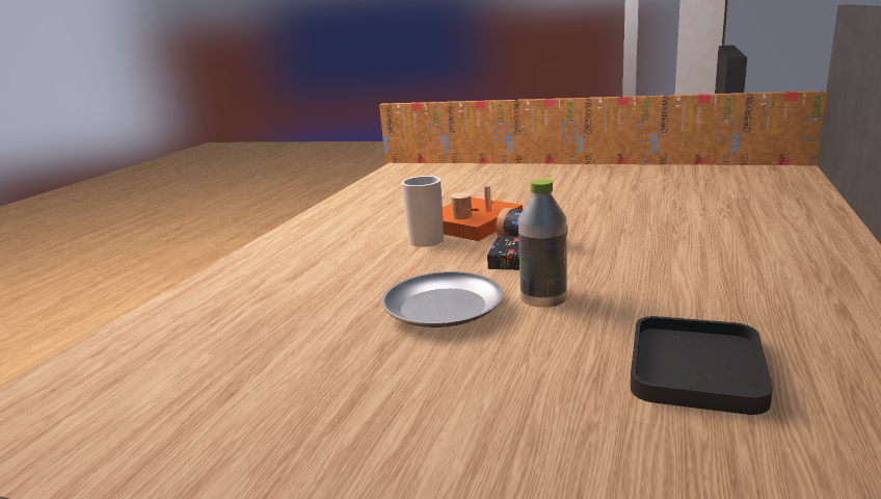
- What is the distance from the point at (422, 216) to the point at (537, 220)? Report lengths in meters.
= 0.325
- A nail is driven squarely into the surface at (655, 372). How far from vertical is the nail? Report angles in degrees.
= 0
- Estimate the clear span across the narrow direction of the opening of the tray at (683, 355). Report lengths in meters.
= 0.126
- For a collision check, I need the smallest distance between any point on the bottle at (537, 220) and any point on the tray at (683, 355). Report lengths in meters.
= 0.126
